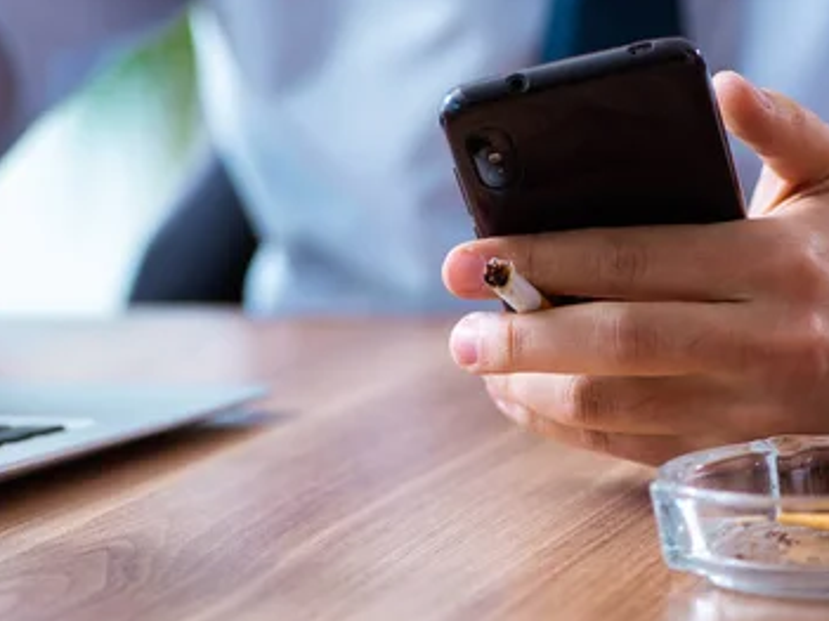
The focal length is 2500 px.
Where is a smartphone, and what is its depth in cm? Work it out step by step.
Pixel: (593, 145)
Endpoints: (452, 149), (726, 138)
Size in the image = sqrt((726 - 452)**2 + (149 - 138)**2) = 274 px
Real size ~ 7.3 cm
Depth = focal length * real size / size in the image = 2500 * 7.3 / 274 = 66.6 cm
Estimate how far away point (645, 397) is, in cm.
70.5
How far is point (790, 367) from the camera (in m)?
0.707
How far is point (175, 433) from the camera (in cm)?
82.7
